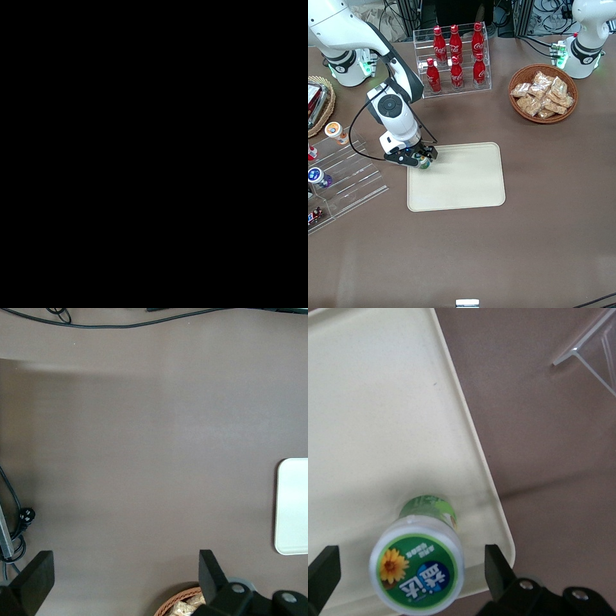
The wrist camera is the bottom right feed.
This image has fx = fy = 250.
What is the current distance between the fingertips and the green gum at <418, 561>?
~1.6 cm
